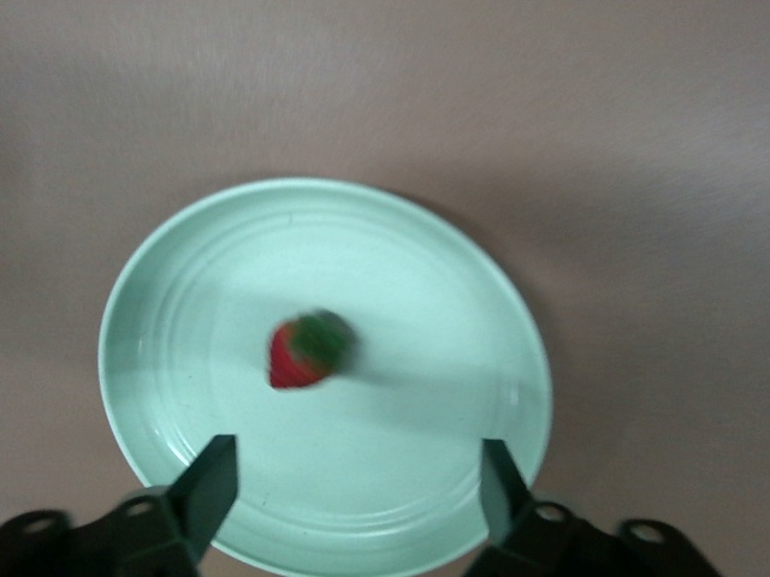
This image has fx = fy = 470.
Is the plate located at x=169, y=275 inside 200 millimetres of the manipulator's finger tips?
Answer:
yes
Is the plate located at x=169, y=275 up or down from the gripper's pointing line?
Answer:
up
